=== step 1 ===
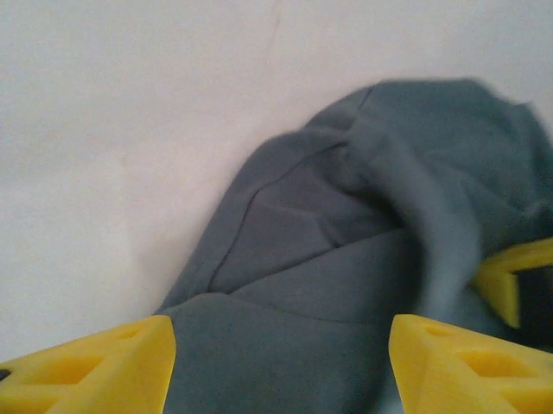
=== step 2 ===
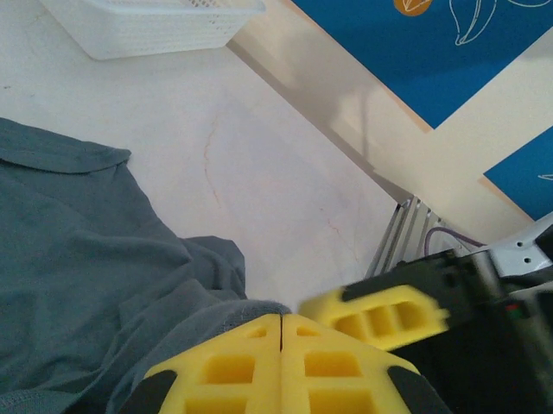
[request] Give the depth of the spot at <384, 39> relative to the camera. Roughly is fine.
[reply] 600 mm
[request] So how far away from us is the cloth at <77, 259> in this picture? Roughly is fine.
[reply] 286 mm
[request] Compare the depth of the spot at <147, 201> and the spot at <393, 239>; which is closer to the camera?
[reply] the spot at <147, 201>
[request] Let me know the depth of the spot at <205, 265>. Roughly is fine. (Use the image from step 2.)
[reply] 316 mm
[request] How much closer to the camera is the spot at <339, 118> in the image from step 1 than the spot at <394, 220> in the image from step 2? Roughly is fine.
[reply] 403 mm
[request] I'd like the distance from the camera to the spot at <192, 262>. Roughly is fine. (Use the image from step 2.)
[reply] 303 mm
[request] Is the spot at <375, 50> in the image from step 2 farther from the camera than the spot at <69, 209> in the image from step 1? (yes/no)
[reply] yes
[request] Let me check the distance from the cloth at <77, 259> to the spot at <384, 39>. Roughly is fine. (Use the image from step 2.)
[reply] 587 mm
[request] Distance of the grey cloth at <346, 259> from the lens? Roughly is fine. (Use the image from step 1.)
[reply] 201 mm
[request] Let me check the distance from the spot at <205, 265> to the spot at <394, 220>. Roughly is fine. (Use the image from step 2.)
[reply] 427 mm
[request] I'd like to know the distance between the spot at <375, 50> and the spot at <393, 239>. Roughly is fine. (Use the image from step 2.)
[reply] 344 mm
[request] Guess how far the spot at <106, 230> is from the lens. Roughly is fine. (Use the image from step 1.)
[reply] 201 mm
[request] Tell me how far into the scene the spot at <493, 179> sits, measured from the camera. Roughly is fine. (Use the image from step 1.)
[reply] 244 mm
